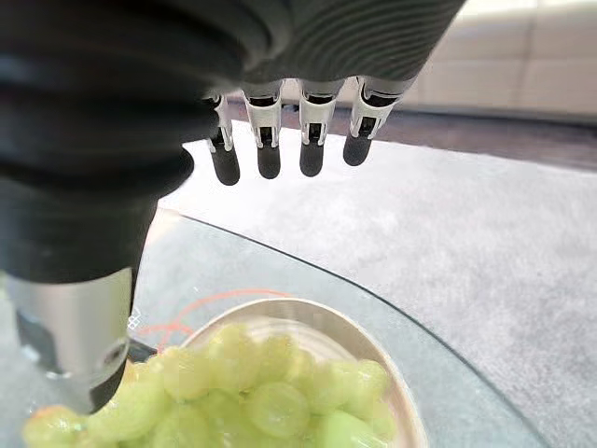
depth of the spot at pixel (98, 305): 8 centimeters
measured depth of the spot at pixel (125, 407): 15 centimeters
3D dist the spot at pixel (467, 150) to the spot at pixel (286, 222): 65 centimeters
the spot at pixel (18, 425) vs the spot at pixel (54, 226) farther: the spot at pixel (18, 425)
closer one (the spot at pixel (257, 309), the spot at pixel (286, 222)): the spot at pixel (257, 309)
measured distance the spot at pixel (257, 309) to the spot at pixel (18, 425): 28 centimeters
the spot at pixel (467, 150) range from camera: 100 centimeters
